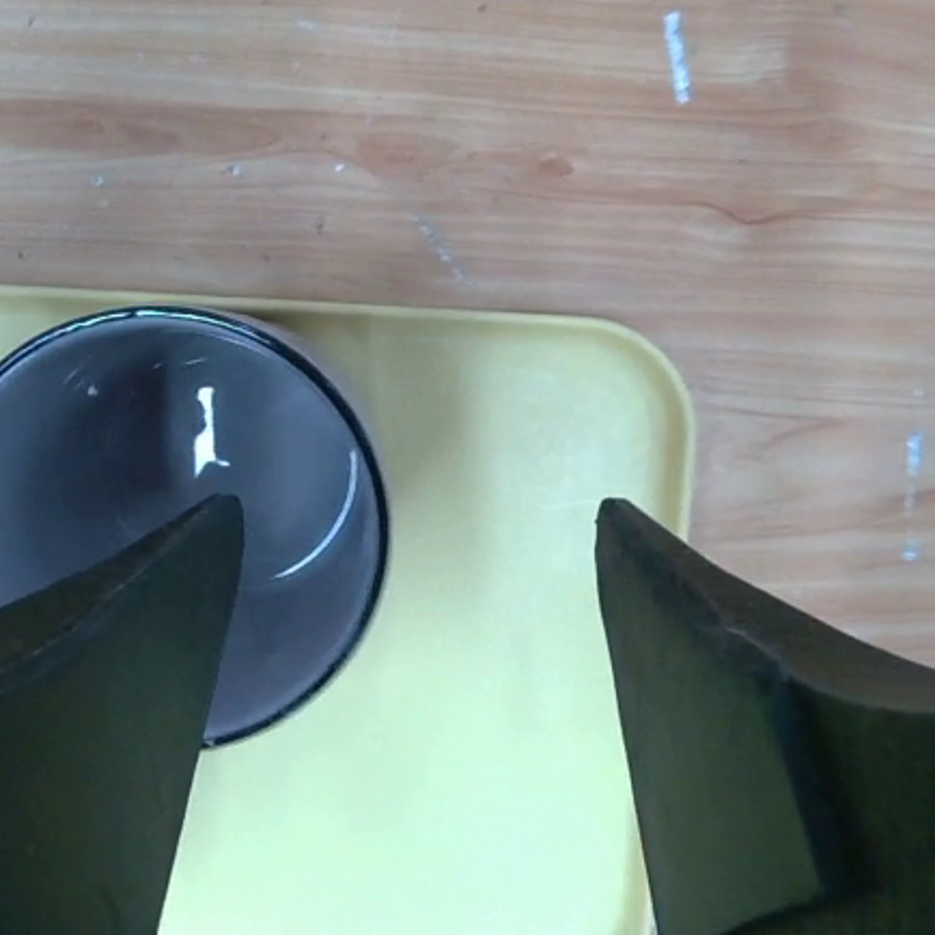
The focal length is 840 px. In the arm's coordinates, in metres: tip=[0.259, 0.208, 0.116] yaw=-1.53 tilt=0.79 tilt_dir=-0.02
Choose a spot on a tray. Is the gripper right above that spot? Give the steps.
Tray: pixel (513, 636)
Spot straight below the gripper: (410, 452)
Gap right in the picture ≈ 0.032 m
Gap up in the picture ≈ -0.057 m
Picture right, in the arm's axes = (cos(yaw), sin(yaw)) = (cos(-1.53), sin(-1.53)) = (0.041, -0.999)
Picture up, in the arm's axes = (-sin(yaw), cos(yaw)) = (0.999, 0.041)
Move = gap right × picture right + gap up × picture up = 0.032 × (0.041, -0.999) + (-0.057) × (0.999, 0.041) = (-0.056, -0.034) m
Goal = tip + move = (0.259, 0.208) + (-0.056, -0.034) = (0.203, 0.174) m
Length of the move = √((-0.056)² + (-0.034)²) = 0.066 m
Lined up (within 0.02 m)? 0.066 ≥ 0.02, so no
